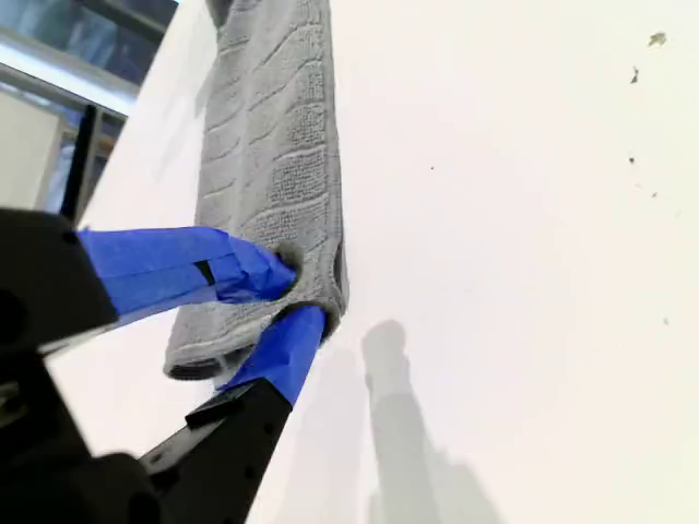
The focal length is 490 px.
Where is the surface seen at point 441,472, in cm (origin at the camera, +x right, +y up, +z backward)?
(2.5, -6.0, -14.0)

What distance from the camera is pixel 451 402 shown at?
0.470 ft

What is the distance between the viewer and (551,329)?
128mm

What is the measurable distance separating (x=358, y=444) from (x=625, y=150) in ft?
0.372

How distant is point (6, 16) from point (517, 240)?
7.700ft

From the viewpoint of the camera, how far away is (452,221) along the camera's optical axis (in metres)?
0.158

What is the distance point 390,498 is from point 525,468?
0.143ft

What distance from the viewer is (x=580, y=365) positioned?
0.393ft

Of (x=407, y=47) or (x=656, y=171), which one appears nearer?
(x=656, y=171)

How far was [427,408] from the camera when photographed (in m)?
0.147

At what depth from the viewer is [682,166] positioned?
11.4cm

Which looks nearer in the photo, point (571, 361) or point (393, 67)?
point (571, 361)

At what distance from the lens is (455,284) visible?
0.152 m

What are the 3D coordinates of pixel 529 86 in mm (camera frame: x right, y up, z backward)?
(55, 54, -154)

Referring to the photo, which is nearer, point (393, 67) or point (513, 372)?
point (513, 372)

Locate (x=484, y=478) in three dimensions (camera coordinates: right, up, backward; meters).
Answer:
(0.035, -0.057, -0.131)

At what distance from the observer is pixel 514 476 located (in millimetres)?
125

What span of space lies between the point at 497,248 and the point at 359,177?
0.060 meters

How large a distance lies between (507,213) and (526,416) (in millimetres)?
58

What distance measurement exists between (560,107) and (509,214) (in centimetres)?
3.4

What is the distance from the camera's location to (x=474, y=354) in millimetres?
142
